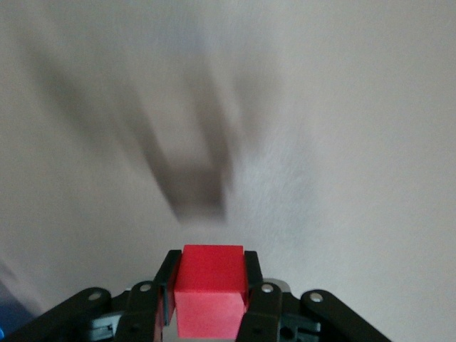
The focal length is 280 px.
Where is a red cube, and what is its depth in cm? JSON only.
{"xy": [209, 288], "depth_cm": 12.3}
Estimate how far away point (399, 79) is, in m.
0.163
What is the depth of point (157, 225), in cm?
20.9
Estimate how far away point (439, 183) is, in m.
0.194
